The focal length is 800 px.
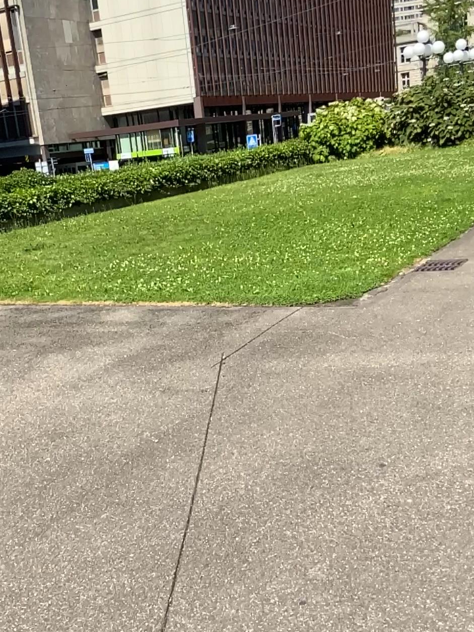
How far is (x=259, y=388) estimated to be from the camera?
4504mm

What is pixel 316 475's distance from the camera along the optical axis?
3.29m

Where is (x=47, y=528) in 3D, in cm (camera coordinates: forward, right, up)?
(311, -74, -84)

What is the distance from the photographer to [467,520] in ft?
9.14

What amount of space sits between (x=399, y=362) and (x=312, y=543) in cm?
211

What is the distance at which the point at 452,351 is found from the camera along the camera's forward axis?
4.79 m

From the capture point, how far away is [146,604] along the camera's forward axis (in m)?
2.52

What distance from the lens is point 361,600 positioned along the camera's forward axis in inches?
95.0

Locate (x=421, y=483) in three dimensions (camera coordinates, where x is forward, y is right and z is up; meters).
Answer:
(3.12, 0.72, -0.65)

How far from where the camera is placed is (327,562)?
2.64 m

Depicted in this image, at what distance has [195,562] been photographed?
273 cm

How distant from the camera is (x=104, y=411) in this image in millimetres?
4408

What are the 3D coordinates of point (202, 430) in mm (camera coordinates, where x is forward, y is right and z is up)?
(3944, -169, -567)
